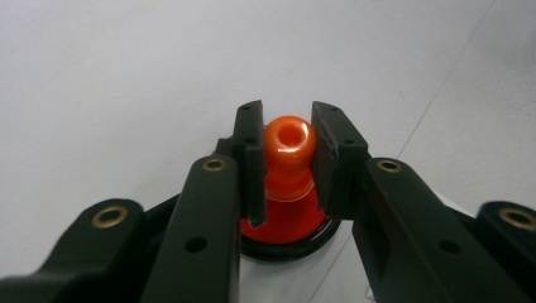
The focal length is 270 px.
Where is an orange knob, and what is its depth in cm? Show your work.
Location: (288, 133)
Opposite edges: (290, 116), (290, 201)
Size in the image = 201 - 116 = 85 px
Real size ≈ 3.2 cm
Distance from the camera = focal length · real size / size in the image = 270 · 3.2 / 85 = 10.2 cm
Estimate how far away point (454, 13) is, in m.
0.24
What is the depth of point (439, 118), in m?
0.18
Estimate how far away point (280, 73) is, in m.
0.18
